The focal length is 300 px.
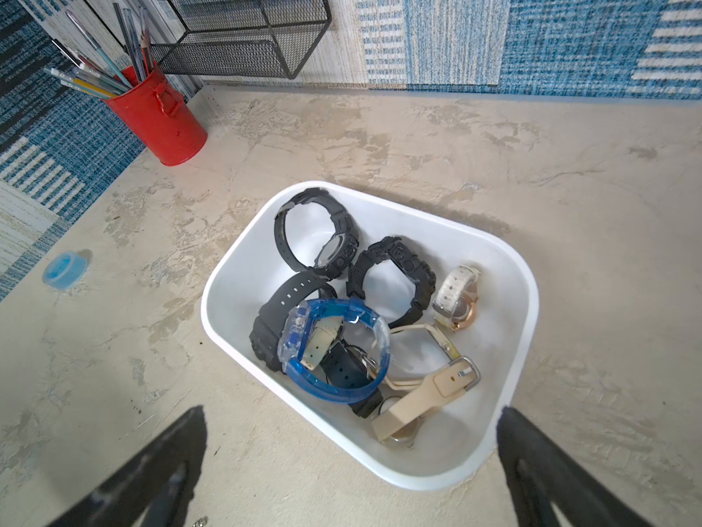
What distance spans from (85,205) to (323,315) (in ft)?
2.043

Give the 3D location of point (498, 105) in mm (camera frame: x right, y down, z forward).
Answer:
(191, -191, 381)

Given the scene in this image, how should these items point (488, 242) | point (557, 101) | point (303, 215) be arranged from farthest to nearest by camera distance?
point (557, 101), point (303, 215), point (488, 242)

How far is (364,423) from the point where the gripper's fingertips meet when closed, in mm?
141

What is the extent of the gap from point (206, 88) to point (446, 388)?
0.712 m

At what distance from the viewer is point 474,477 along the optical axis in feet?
0.679

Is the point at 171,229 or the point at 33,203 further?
the point at 33,203

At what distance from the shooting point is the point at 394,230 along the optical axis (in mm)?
274

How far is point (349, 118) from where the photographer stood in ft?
1.466

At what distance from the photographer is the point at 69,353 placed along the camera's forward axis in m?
0.360

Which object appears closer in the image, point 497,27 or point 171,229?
point 497,27

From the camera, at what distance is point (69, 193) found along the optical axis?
552 mm

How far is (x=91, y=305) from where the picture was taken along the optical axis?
15.42 inches

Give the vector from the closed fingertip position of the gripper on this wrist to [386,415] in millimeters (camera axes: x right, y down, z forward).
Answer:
(24, 50, 114)

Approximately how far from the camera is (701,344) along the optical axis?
0.210 m

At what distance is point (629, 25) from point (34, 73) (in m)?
0.826

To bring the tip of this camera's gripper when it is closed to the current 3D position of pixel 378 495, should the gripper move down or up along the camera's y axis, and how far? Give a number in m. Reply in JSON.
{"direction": "down", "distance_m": 0.107}

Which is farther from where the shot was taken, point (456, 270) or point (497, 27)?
point (497, 27)

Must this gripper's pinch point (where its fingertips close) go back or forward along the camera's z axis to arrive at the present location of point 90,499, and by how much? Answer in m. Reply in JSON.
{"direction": "back", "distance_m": 0.034}

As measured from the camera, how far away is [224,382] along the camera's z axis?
11.39 inches

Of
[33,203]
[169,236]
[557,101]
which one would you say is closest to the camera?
[557,101]

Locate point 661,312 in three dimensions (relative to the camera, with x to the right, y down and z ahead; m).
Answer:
(0.238, 0.035, 0.225)

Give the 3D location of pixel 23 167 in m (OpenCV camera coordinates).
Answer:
(-0.545, -0.149, 0.492)

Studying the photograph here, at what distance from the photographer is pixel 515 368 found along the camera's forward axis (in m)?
0.172

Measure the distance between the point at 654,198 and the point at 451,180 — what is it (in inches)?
7.13

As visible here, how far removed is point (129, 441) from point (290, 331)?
229 millimetres

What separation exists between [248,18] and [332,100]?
19.3cm
